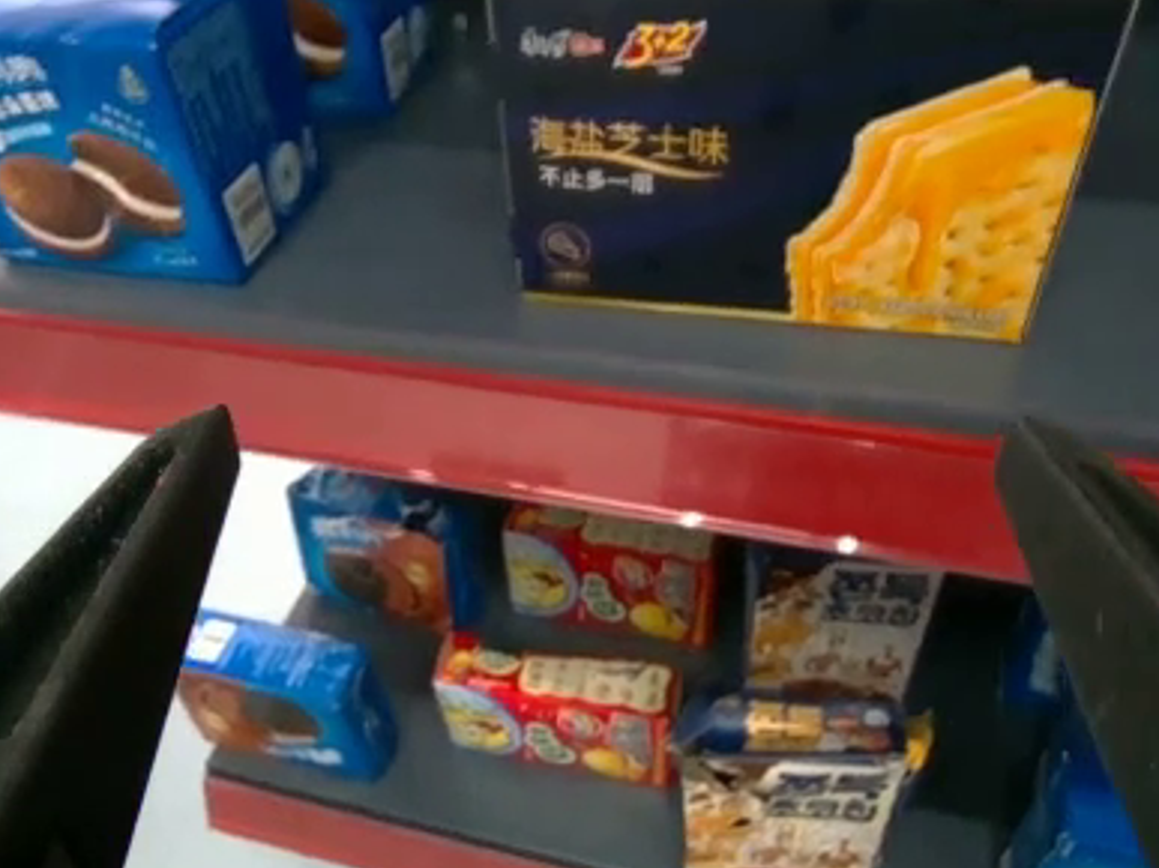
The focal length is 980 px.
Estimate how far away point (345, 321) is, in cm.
32.4
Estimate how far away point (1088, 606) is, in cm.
10.7
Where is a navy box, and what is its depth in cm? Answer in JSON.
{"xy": [801, 115], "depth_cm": 26.0}
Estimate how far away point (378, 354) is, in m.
0.31
